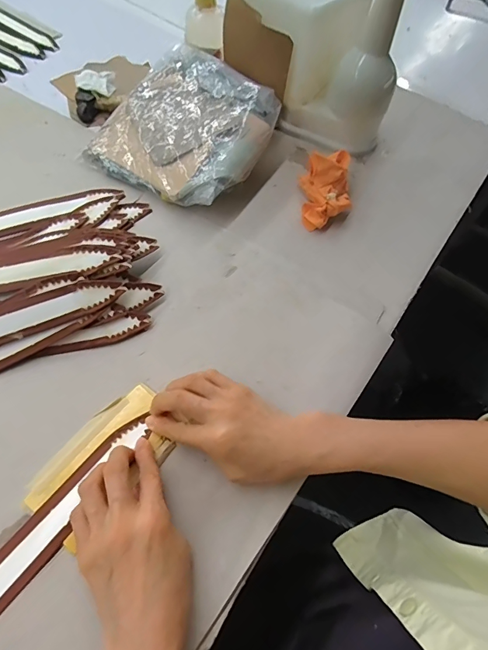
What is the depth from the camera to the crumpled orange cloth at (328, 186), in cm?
51.2
